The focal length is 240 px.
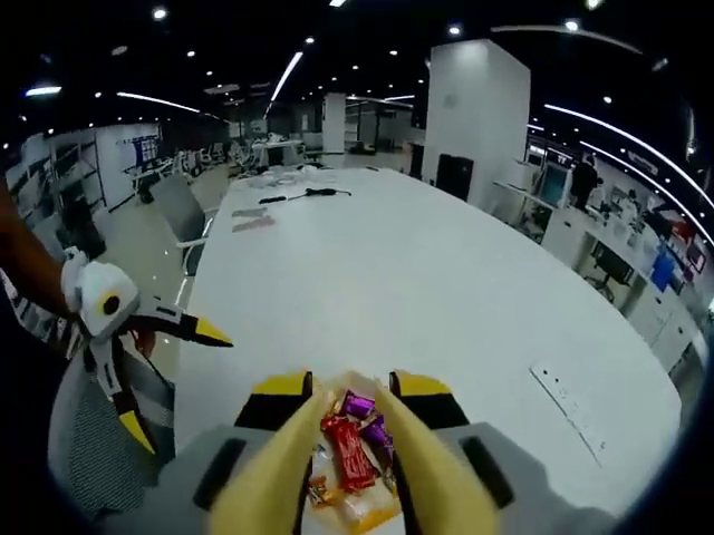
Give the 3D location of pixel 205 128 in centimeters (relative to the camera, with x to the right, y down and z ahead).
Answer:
(-427.2, -412.0, 490.0)

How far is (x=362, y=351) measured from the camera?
362 mm

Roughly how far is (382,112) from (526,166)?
5116mm

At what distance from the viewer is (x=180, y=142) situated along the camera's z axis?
437.5 centimetres

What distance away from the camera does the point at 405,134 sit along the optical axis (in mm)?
5780

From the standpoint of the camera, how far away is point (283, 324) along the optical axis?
0.398 m

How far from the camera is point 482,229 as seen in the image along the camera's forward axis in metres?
0.831

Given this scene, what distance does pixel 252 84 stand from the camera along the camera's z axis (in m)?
4.146

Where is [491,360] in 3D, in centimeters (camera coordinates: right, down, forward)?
(24.2, 15.8, 34.0)

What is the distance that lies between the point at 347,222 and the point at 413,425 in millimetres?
750

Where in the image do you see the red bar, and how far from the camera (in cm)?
(348,451), 20.2 cm

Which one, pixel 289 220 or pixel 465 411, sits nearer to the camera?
pixel 465 411

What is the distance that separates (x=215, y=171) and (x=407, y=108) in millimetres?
5689

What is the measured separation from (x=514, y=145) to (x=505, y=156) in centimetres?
27.9

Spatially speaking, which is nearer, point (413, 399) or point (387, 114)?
point (413, 399)

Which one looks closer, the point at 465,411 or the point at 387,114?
the point at 465,411

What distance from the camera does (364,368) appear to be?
335 millimetres

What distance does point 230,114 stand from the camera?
497.6cm
